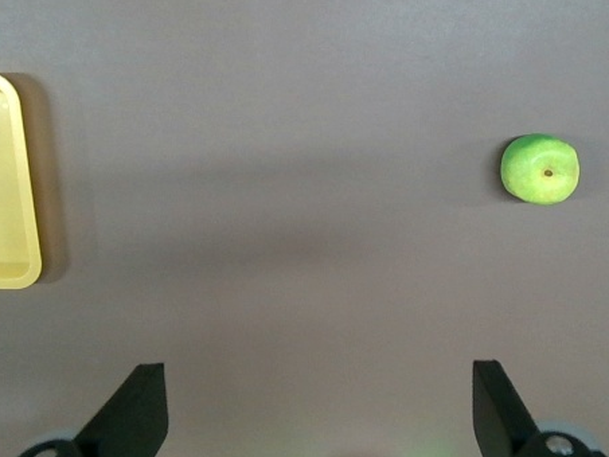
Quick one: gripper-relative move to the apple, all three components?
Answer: That's 21.1 cm to the right, 2.9 cm up and 39.0 cm forward.
